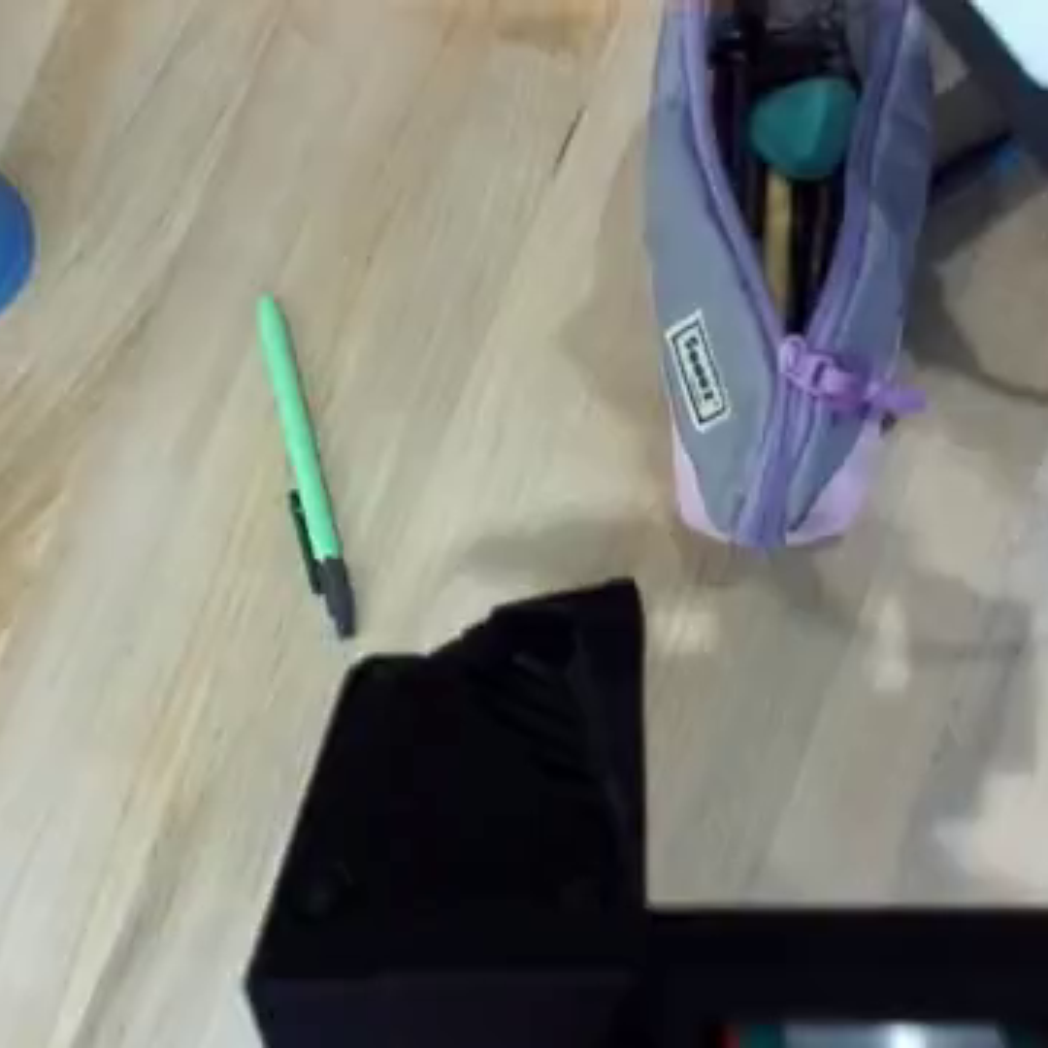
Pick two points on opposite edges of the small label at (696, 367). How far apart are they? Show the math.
Actual size ≈ 3.8 cm
Edges: (682, 322), (714, 422)
Size in pixels = √((714 − 682)² + (422 − 322)²) = 105 px
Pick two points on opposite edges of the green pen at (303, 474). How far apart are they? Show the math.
Actual size ≈ 14.3 cm
Edges: (260, 299), (343, 636)
Size in pixels = √((343 − 260)² + (636 − 299)²) = 347 px
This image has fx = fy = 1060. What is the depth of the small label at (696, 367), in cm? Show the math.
Depth = focal length × actual size / size in pixels = 1060 × 3.8 / 105 = 38.4 cm
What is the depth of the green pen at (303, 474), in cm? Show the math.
Depth = focal length × actual size / size in pixels = 1060 × 14.3 / 347 = 43.7 cm
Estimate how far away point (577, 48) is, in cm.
44.8
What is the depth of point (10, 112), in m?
0.459
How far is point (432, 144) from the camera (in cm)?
44.7
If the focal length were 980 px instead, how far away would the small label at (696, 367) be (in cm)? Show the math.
Depth = focal length × actual size / size in pixels = 980 × 3.8 / 105 = 35.5 cm
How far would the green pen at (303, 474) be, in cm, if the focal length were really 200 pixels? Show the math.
Depth = focal length × actual size / size in pixels = 200 × 14.3 / 347 = 8.2 cm
